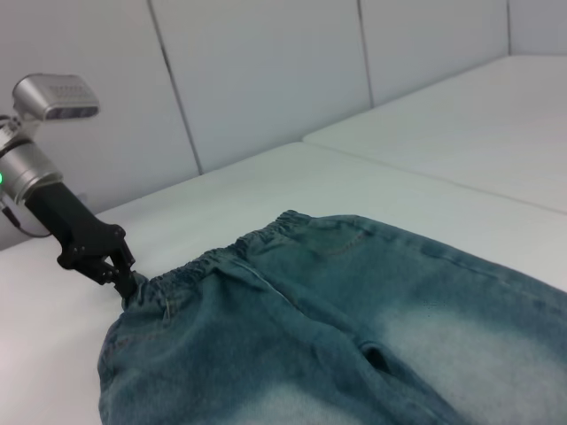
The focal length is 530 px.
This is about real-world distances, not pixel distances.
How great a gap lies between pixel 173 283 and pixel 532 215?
15.38 inches

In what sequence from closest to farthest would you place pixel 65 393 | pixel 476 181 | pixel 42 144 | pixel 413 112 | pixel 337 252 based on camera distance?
pixel 65 393
pixel 337 252
pixel 476 181
pixel 42 144
pixel 413 112

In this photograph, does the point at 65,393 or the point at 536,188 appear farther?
the point at 536,188

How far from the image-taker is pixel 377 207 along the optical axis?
674mm

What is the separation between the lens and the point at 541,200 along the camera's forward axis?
59.3 centimetres

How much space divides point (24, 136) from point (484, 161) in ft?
1.84

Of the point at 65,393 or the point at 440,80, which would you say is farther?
the point at 440,80

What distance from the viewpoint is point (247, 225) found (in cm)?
71.7

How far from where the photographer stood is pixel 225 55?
911 mm

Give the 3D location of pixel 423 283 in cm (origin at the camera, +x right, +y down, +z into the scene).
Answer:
(12.5, 6.5, 49.8)

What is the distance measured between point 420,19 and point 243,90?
39.7cm

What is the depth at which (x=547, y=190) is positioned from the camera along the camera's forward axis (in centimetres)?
60.9

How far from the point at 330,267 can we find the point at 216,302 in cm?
12.2

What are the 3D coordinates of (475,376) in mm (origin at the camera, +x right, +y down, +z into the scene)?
(133, 117, 387)

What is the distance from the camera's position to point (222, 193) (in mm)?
854

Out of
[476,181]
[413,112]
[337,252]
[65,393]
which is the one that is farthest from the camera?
[413,112]

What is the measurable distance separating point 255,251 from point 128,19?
447 mm

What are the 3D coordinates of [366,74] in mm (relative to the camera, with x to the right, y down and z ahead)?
(150, -271, 1048)

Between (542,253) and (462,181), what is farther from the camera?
(462,181)

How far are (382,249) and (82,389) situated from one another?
31.8 centimetres

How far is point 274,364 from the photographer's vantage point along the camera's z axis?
45.1cm

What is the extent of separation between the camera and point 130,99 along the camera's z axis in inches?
33.96

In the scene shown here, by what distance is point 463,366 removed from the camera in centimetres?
39.9
